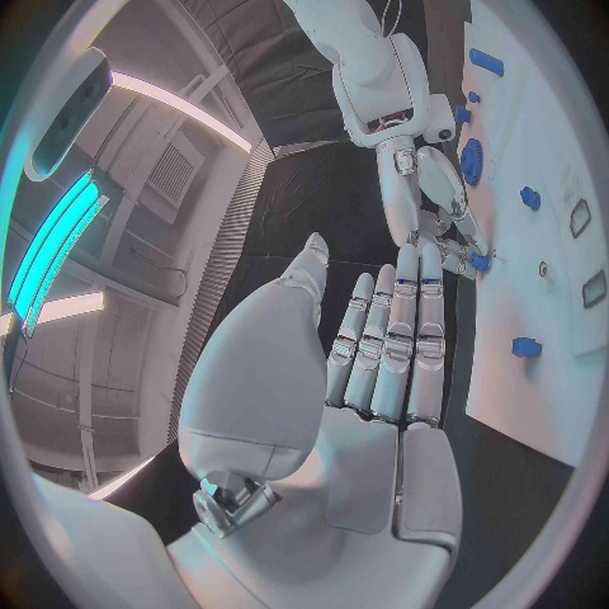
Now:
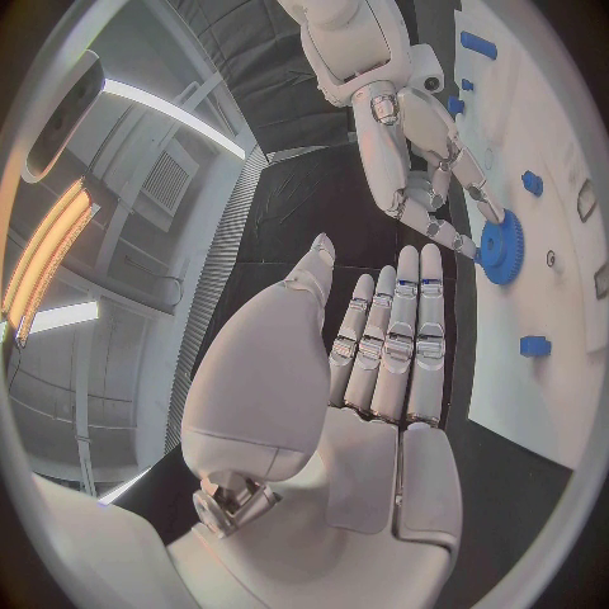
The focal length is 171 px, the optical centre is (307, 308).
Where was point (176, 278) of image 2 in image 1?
[181, 270]
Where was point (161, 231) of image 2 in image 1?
[166, 223]
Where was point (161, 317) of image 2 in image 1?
[166, 308]
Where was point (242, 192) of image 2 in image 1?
[248, 185]
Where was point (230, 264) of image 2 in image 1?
[235, 257]
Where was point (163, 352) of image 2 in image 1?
[167, 342]
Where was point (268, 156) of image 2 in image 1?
[274, 150]
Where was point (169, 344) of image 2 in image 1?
[173, 335]
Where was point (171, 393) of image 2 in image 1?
[175, 384]
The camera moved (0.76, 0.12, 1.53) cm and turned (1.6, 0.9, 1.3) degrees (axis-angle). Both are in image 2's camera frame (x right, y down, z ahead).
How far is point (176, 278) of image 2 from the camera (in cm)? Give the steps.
In image 1: (181, 270)
Lens distortion: too large to triangulate
Depth ≈ 140.7 cm
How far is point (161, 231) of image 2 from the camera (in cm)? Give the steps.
In image 1: (166, 223)
Lens distortion: too large to triangulate
Depth ≈ 141.8 cm
